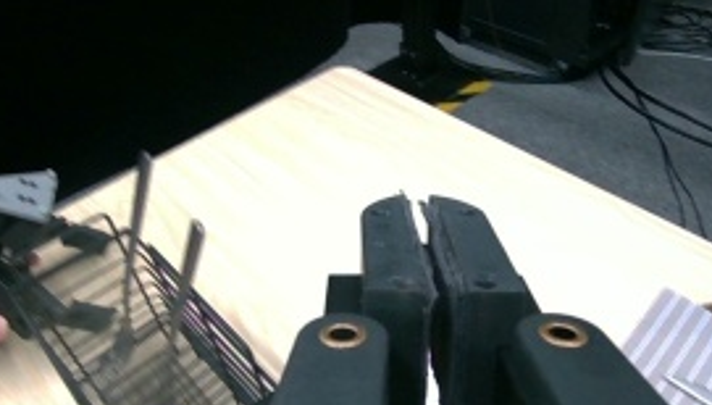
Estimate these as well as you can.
Roughly how much farther back than the basket seen at (137, 324) is the spot at (74, 156), in m? Tell me briefly. Answer: Approximately 0.83 m.
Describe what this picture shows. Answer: A wrist camera view of closed black gripper jaws over a light wood table, with a black wire rack holding metal utensils on the left and a striped item on the right.
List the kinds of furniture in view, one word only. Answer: Table
From where the camera stands, is the spot at (151, 319) or the spot at (600, 148) closer? Answer in a sentence. Answer: That would be the spot at (151, 319).
Camera-to-spot at (629, 1) range, in m? Tell me briefly. Answer: 1.75 m from the camera.
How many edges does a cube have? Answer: A cube has 12 edges.
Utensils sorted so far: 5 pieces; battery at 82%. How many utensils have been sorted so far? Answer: 5 pieces have been sorted so far.
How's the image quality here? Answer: Soft and a bit blurry, bright tabletop
